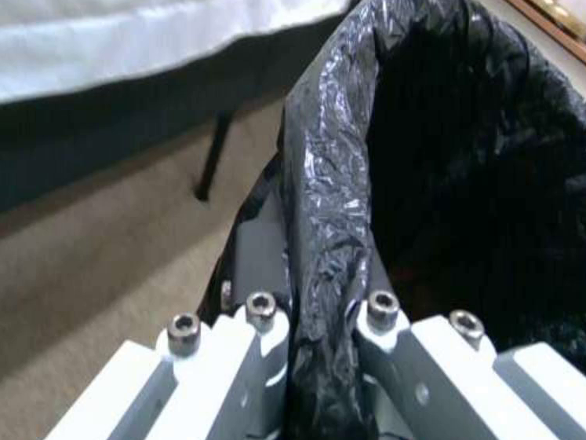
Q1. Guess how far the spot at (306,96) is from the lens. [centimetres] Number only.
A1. 13.0

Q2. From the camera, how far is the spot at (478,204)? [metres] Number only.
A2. 0.211

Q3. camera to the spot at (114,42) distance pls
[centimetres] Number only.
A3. 23.7

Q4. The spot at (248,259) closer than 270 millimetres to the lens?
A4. yes

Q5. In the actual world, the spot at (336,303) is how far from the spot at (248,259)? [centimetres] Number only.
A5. 2.7

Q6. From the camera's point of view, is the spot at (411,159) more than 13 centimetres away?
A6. yes

